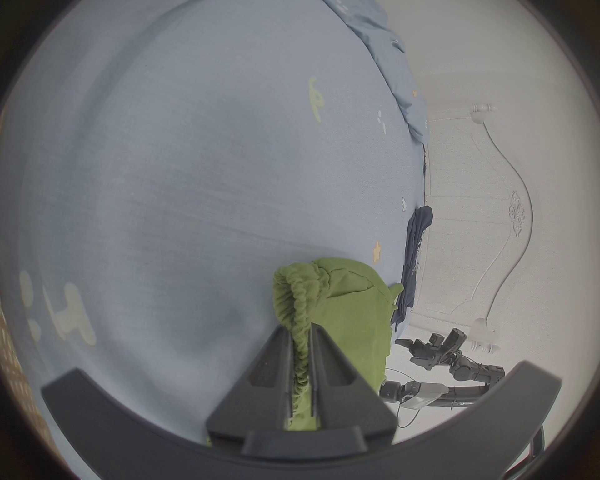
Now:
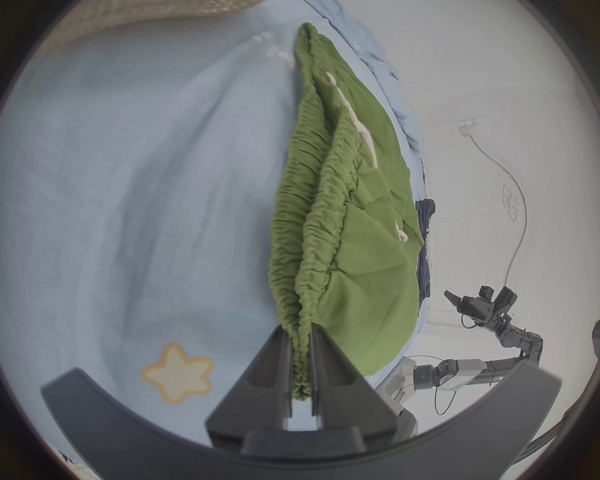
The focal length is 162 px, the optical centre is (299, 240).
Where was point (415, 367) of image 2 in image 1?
[384, 383]
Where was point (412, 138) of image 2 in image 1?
[415, 129]
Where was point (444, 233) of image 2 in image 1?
[440, 237]
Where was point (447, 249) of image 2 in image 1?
[439, 256]
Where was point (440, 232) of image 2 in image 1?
[435, 236]
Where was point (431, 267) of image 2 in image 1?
[420, 272]
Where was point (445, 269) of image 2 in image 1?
[434, 276]
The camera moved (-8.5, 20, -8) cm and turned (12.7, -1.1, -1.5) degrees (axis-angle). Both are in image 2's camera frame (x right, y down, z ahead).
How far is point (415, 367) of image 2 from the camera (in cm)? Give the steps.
Match in image 1: (384, 383)
Lens distortion: too large to triangulate
Depth ≈ 37.2 cm
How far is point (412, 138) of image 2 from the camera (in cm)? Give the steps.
Match in image 1: (415, 129)
Lens distortion: too large to triangulate
Depth ≈ 61.4 cm
